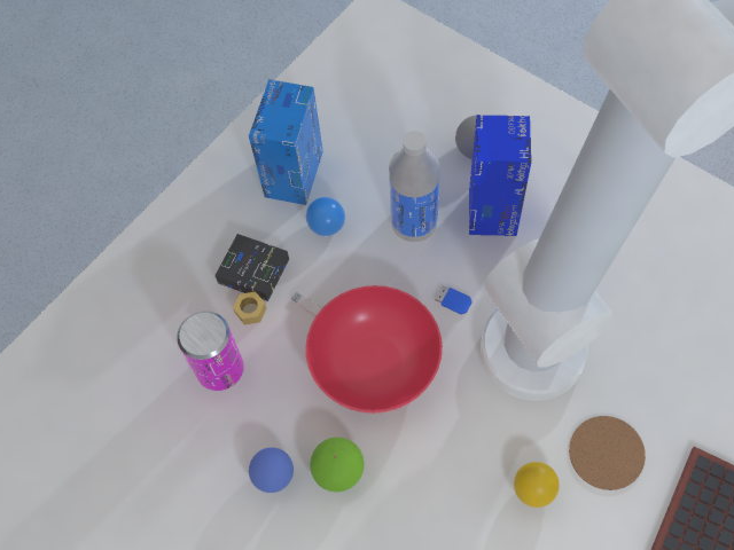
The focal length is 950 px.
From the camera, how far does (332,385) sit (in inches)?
49.96

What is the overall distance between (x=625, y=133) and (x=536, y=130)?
2.080 feet

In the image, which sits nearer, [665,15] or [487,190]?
[665,15]

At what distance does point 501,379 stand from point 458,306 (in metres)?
0.131

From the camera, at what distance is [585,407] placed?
126.2 cm

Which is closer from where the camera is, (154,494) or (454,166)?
(154,494)

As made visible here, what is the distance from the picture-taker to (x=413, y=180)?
1.250m

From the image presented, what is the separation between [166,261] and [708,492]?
0.801 metres

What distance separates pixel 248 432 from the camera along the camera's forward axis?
1267 millimetres

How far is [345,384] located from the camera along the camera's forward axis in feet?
4.211

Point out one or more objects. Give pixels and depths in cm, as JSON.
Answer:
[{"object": "coaster", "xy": [607, 453], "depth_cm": 122.9}, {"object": "ball", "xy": [325, 217], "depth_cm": 135.0}, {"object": "plug", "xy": [306, 304], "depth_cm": 133.8}]

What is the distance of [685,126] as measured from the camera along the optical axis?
77.3 cm

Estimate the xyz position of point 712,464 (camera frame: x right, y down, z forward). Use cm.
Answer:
(44.1, 24.2, 120.3)

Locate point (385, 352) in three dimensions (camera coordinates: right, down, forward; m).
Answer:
(0.026, 0.106, 1.306)

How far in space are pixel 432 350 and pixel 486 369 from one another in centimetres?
7.8

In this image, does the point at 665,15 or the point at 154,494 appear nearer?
the point at 665,15

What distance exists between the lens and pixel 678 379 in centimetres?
127.4

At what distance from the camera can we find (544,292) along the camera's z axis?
107.6 centimetres
